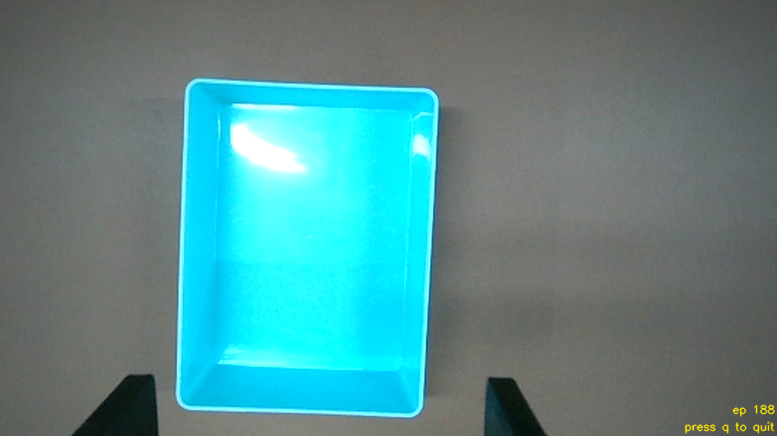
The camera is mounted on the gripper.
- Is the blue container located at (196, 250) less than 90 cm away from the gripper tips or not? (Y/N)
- Y
